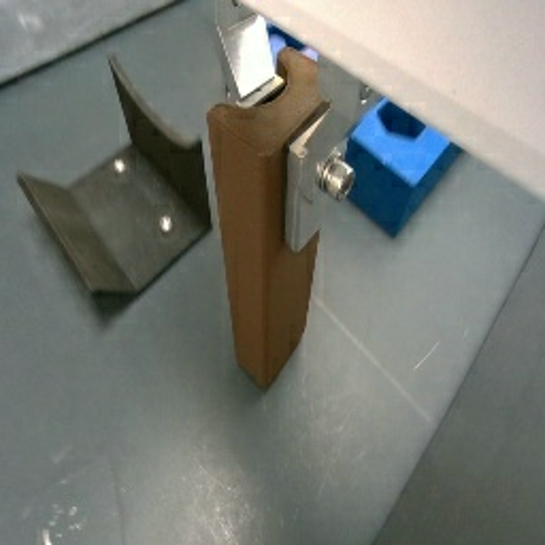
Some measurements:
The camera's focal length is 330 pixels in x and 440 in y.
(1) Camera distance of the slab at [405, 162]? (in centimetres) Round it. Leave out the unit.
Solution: 26
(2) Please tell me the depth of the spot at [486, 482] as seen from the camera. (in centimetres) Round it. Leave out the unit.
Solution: 18
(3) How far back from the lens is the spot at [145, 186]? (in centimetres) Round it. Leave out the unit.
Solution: 31
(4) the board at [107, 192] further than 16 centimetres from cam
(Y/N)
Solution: Y.
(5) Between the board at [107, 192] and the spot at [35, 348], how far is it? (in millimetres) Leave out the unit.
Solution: 117
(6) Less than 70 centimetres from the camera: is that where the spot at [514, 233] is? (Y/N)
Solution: Y.
